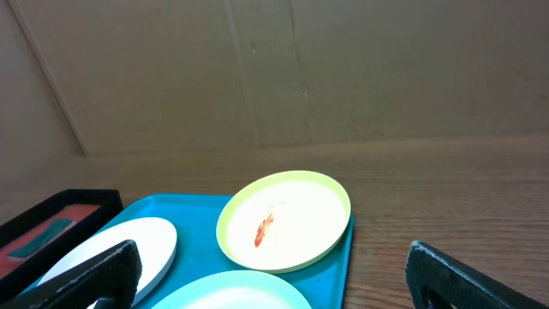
How far does the tray near (x=191, y=210) sit from the gripper fingertips? Report lengths in inches. -> 16.8
Where is the white plate near (x=151, y=231) left-right relative to the gripper fingers, and how far? Report lengths in inches. Count left as positive. -> +7.5
If the end effector travels 5.7 in straight along where it's pointed, does it stop short of the white plate near (x=151, y=231)? -> yes
